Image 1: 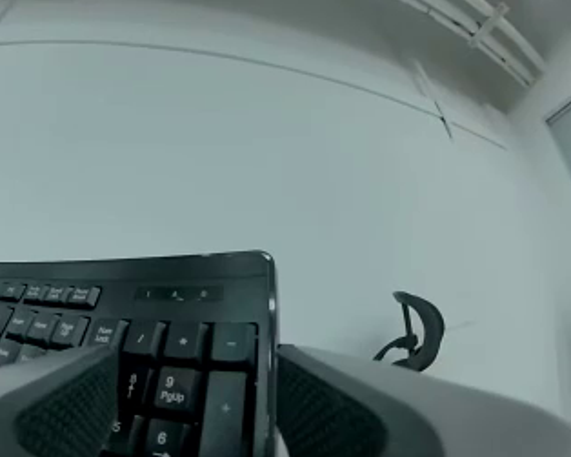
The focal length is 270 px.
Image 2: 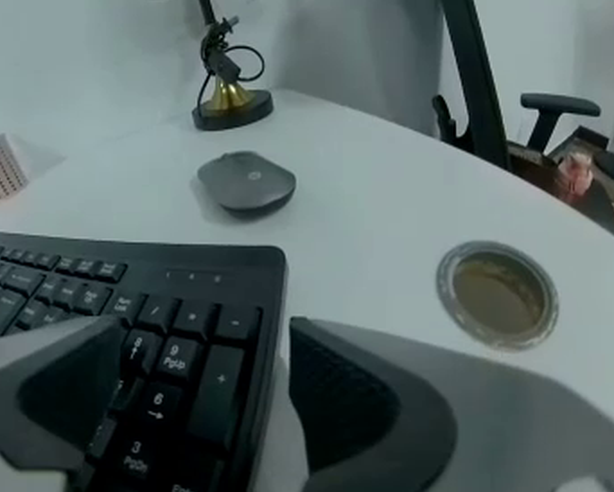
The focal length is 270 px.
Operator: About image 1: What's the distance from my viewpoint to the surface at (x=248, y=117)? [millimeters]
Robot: The depth is 956 mm.
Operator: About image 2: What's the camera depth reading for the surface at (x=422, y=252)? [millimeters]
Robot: Roughly 174 mm.
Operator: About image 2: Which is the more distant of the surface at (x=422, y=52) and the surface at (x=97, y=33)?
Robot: The surface at (x=422, y=52) is deeper.
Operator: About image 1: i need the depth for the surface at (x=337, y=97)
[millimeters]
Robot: I'd say 1238 mm.
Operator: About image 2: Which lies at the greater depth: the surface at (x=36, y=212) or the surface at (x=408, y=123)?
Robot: The surface at (x=408, y=123) is the more distant one.
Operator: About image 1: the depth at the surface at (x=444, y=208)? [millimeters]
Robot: Around 1286 mm.
